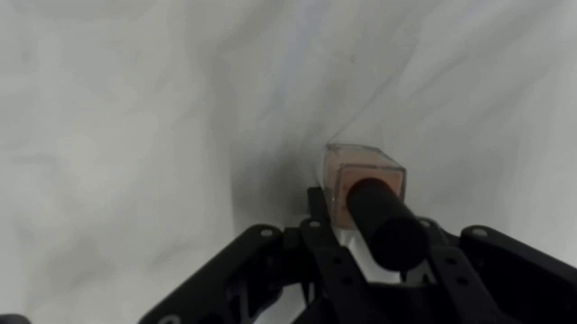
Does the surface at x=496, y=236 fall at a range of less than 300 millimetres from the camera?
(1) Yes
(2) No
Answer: (1) Yes
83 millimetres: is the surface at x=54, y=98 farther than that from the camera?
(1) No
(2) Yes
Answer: (2) Yes
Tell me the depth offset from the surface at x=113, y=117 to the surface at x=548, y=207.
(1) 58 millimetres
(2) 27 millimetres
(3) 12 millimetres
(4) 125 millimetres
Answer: (2) 27 millimetres
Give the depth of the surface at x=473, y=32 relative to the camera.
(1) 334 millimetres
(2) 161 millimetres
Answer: (2) 161 millimetres
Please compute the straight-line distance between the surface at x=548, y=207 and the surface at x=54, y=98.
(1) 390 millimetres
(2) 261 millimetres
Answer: (2) 261 millimetres
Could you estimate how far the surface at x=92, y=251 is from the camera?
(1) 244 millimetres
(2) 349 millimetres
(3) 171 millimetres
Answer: (3) 171 millimetres
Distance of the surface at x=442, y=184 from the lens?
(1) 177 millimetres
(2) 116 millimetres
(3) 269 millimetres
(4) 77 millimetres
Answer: (1) 177 millimetres
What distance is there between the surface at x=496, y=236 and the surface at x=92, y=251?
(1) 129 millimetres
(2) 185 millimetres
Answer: (2) 185 millimetres
